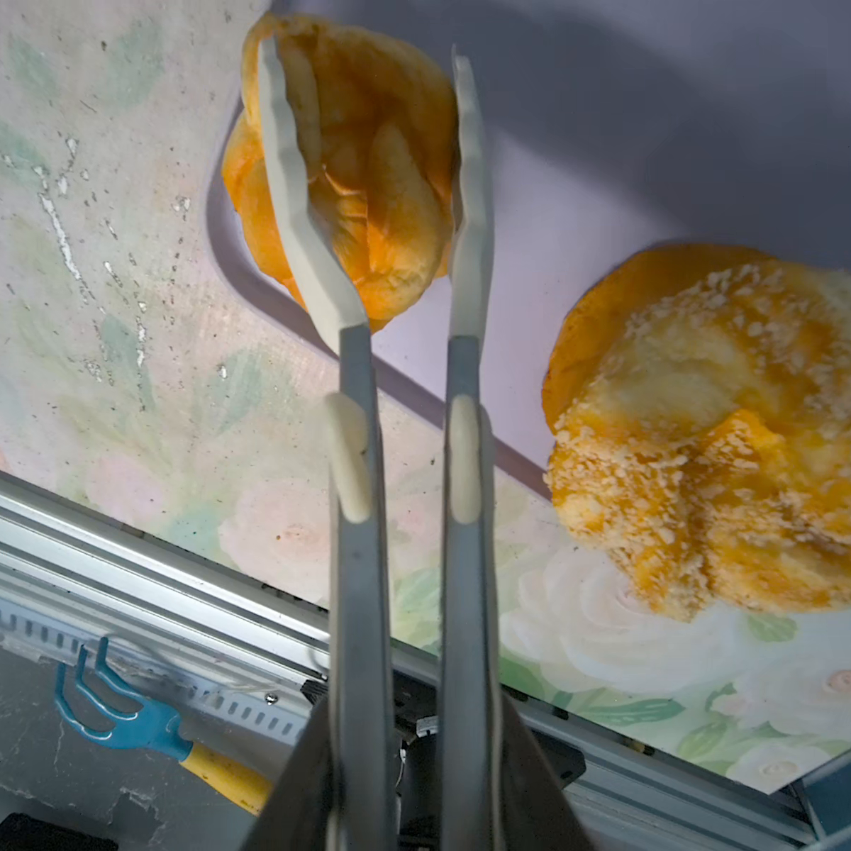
To set a sponge in the same half of the image as the sugar-speckled twist, should the robot put it in the left or right half? right
To tow the sugar-speckled twist toward the nearer side edge of the picture, do you pull it left? no
